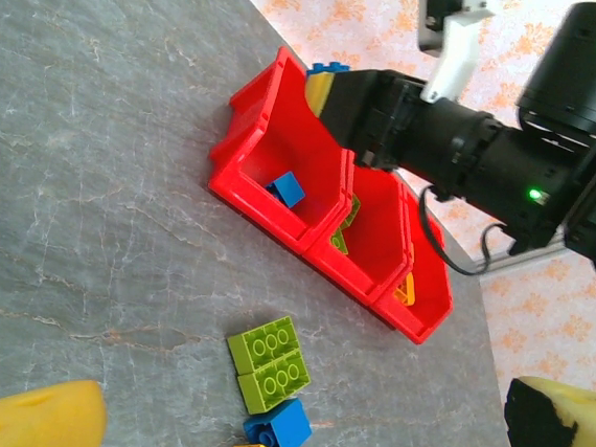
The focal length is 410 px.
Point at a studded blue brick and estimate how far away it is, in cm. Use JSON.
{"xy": [284, 186], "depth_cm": 42.4}
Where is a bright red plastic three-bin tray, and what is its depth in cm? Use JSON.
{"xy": [275, 137], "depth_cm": 50.0}
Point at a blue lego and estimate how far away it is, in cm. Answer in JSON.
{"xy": [282, 429], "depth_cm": 31.6}
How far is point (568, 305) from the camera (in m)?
0.869
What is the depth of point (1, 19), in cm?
28.9
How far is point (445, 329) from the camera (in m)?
0.715
